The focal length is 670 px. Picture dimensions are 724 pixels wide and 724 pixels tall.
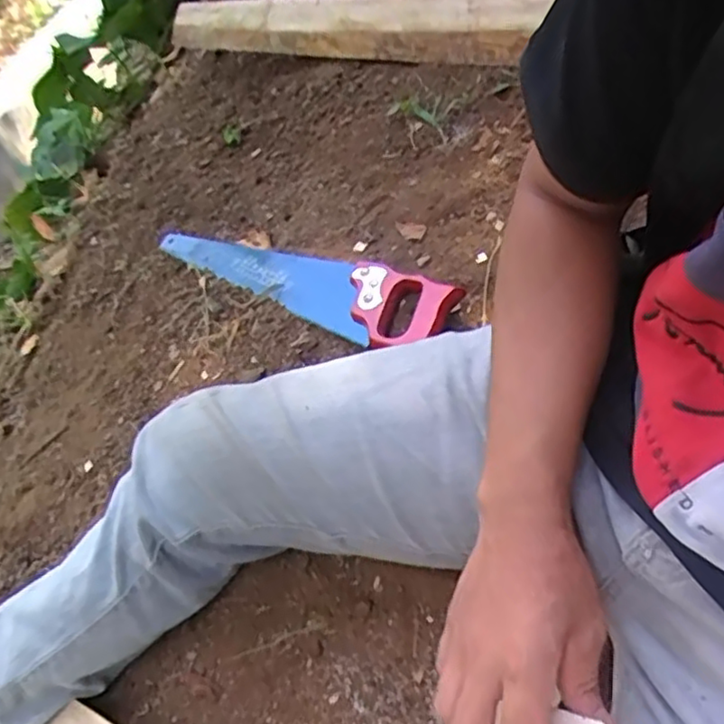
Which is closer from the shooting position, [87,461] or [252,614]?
[252,614]

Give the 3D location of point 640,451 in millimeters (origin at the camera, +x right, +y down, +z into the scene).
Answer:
(145, 47, 351)

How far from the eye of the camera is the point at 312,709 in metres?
0.518

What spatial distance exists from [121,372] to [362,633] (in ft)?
1.551

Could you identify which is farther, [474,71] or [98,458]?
[474,71]

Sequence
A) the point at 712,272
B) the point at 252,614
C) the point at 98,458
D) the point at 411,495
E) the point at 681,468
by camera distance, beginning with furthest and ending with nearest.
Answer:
the point at 98,458 > the point at 252,614 > the point at 411,495 > the point at 681,468 > the point at 712,272

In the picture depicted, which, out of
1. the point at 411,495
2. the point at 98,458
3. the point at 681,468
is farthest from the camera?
the point at 98,458

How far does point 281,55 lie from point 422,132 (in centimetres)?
39.1

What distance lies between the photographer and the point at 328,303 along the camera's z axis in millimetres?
730

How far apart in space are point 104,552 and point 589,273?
41.0 centimetres

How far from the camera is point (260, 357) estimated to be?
72.3 centimetres

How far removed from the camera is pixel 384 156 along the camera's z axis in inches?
33.99

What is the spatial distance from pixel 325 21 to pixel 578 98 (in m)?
0.836

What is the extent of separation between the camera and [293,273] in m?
0.784

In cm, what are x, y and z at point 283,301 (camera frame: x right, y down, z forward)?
(-8.8, -6.7, 75.6)

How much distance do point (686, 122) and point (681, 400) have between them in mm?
138

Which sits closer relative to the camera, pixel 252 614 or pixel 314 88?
pixel 252 614

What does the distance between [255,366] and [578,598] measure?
447 mm

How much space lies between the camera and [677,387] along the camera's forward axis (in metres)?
0.349

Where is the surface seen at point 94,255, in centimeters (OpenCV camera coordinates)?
(-43.6, -17.4, 109.7)

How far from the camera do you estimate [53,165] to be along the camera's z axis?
179.1 cm

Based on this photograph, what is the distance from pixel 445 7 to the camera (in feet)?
3.133

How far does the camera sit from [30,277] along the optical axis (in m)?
1.869
